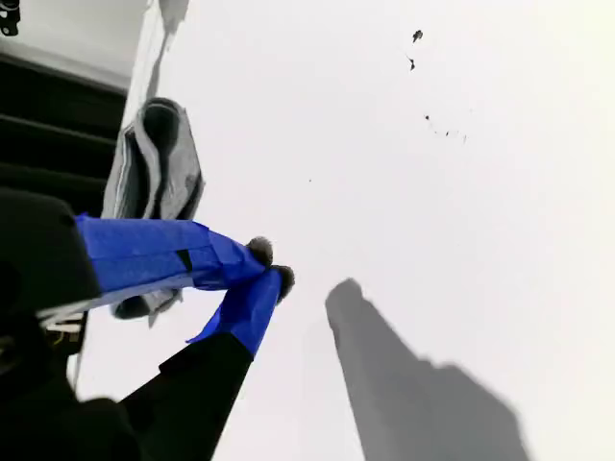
1. Depth to the point at (204,143), please.
29.8 centimetres
2. the point at (75,70) or the point at (356,407) nearer to camera
the point at (356,407)
3. Depth check: is the point at (258,114) in front of the point at (547,250) from the camera's point of view?
no
4. So how far away from us is the point at (563,370) in this picture?
8.6 centimetres
5. Measure how far the point at (395,83) and the point at (547,250) are from each other.
7.2 centimetres
6. Camera distance of the point at (395,83)?
13.7 centimetres
